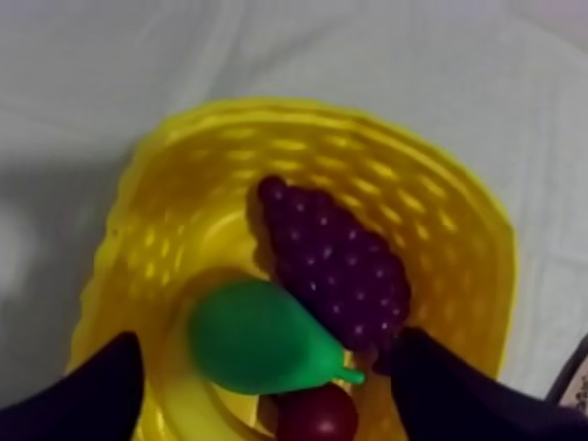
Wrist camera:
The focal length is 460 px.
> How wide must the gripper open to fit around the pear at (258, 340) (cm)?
7.9
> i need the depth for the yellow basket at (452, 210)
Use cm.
22.9
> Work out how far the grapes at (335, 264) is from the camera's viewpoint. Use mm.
251
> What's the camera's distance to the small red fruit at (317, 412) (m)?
0.237
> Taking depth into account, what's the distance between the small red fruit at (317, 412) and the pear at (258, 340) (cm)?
5.5
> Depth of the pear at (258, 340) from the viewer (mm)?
233
